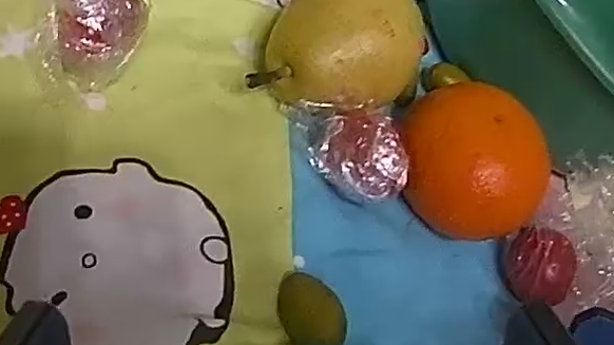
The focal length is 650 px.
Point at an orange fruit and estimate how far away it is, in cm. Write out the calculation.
Pixel: (477, 147)
Opposite edges: (473, 81), (478, 238)
Size in the image = sqrt((478 - 473)**2 + (238 - 81)**2) = 157 px
True size ~ 6.0 cm
Depth = focal length * true size / size in the image = 650 * 6.0 / 157 = 24.8 cm
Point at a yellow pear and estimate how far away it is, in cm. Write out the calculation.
Pixel: (347, 41)
Opposite edges: (281, 13), (415, 77)
Size in the image = sqrt((415 - 281)**2 + (77 - 13)**2) = 148 px
True size ~ 5.4 cm
Depth = focal length * true size / size in the image = 650 * 5.4 / 148 = 23.7 cm
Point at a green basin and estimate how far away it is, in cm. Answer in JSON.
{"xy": [547, 3], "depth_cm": 25.2}
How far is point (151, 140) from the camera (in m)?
0.204
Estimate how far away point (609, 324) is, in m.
0.190
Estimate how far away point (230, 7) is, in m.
0.254
